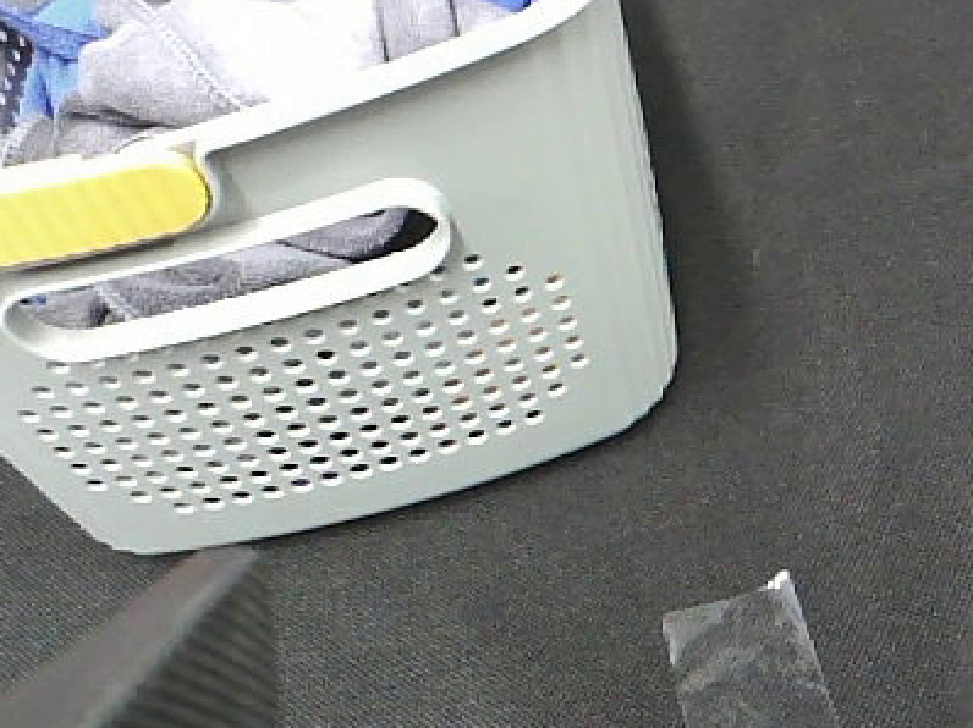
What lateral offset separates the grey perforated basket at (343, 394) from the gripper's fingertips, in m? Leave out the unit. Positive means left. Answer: +0.083
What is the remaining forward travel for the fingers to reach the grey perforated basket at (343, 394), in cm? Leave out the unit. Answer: 24.5
